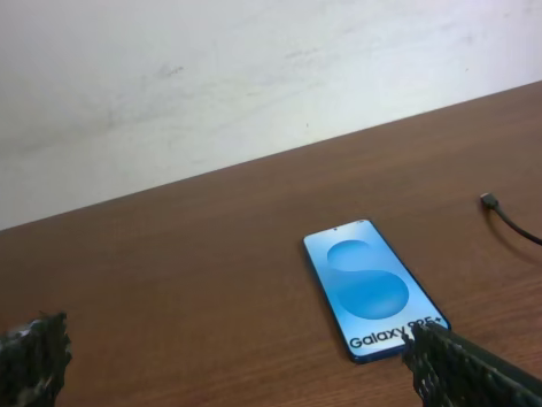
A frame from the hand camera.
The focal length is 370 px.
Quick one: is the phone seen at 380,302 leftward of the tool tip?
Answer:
No.
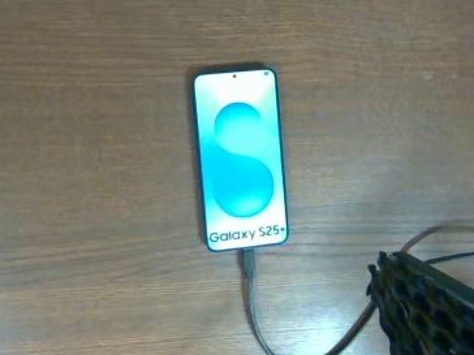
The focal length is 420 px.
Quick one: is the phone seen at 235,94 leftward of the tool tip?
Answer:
No.
